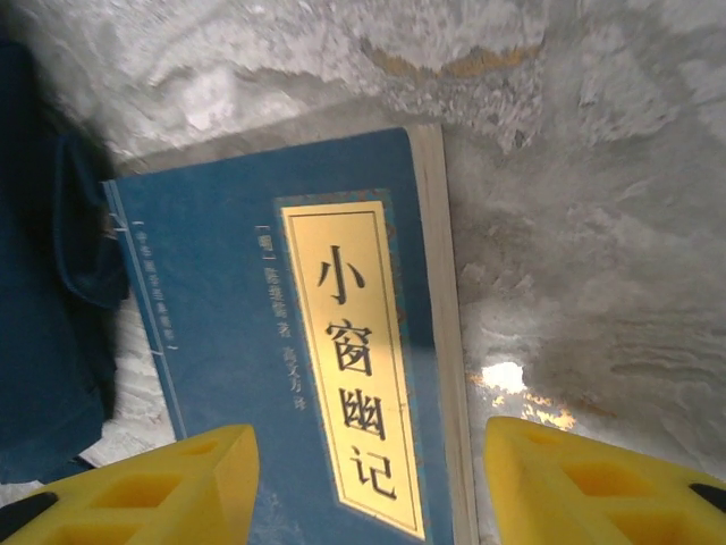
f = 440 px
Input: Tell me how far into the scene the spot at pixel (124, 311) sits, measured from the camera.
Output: Approx. 19.4 cm.
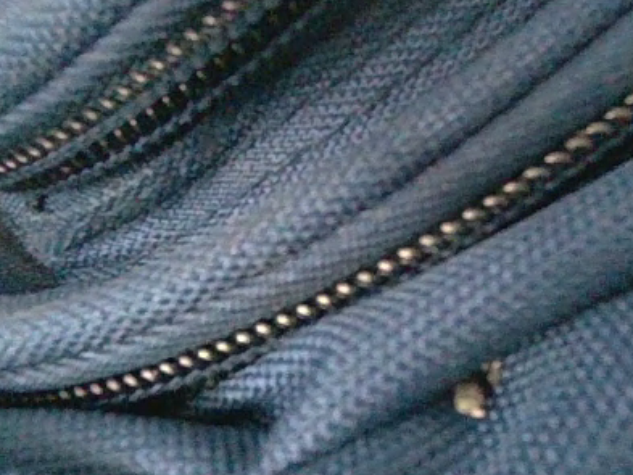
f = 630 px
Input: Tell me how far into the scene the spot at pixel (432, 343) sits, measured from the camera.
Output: Approx. 6.3 cm.
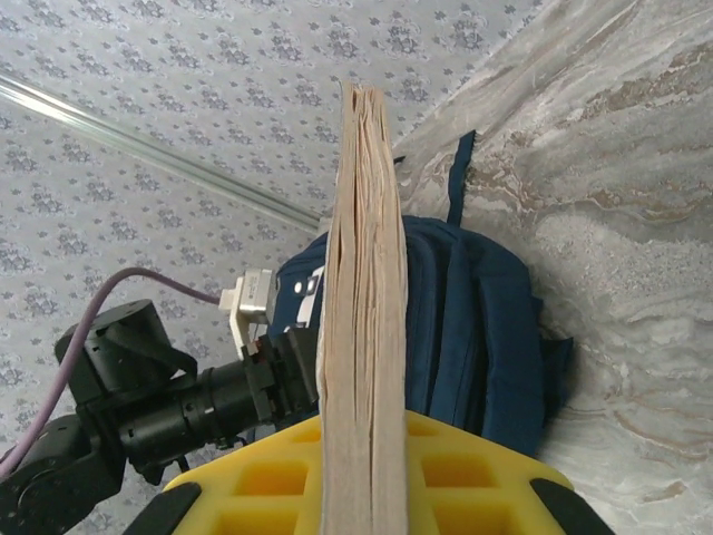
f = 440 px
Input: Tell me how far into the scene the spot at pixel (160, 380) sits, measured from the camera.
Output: Approx. 29.5 cm.
